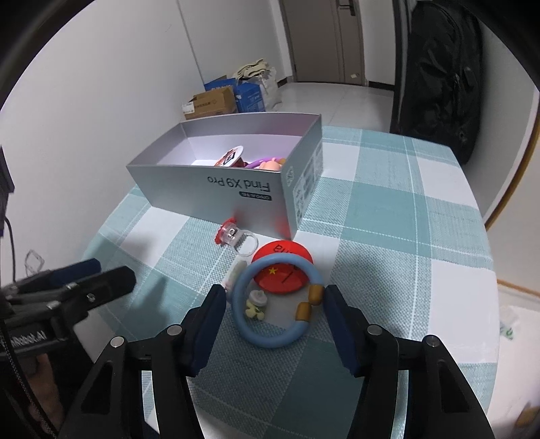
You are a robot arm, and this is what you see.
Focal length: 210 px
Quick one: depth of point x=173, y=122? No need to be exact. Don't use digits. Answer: Ninety-four centimetres
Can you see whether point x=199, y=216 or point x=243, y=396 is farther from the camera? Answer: Point x=199, y=216
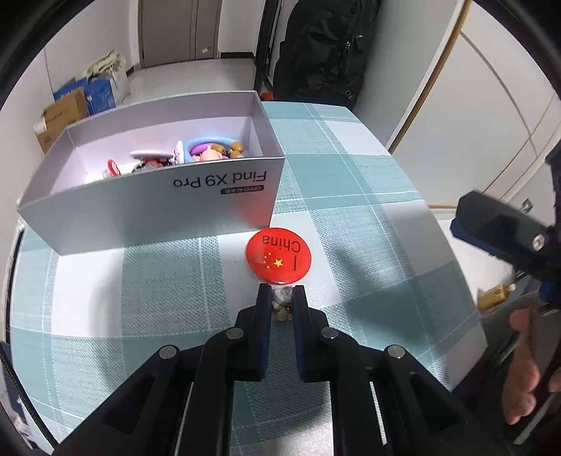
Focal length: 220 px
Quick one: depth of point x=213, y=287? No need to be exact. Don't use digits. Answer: Twelve centimetres
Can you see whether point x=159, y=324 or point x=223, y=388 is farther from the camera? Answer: Point x=159, y=324
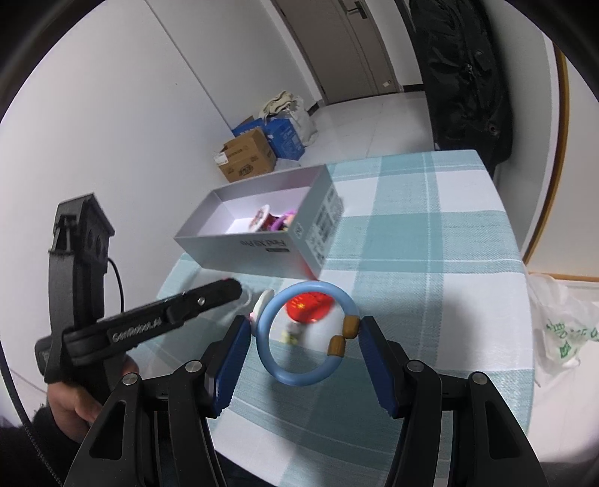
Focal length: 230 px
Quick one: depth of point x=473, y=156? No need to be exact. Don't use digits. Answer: Twenty-two centimetres
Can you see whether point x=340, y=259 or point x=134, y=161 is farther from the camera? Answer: Point x=134, y=161
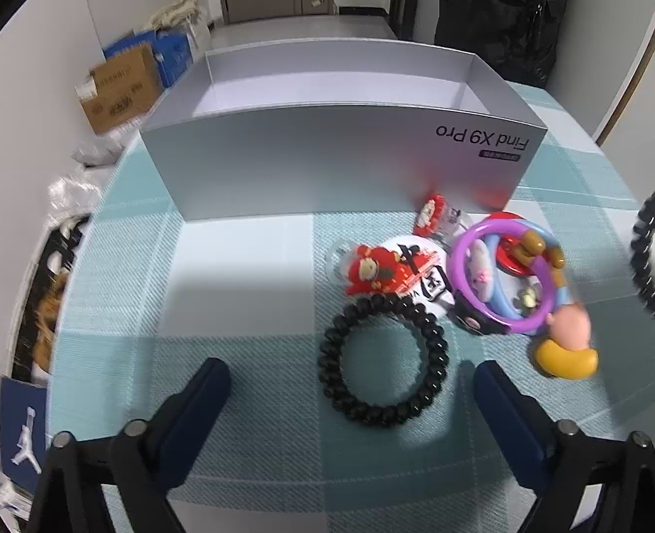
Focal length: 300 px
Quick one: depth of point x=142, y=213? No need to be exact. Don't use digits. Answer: Sixteen centimetres
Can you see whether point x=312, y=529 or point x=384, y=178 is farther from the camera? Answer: Point x=384, y=178
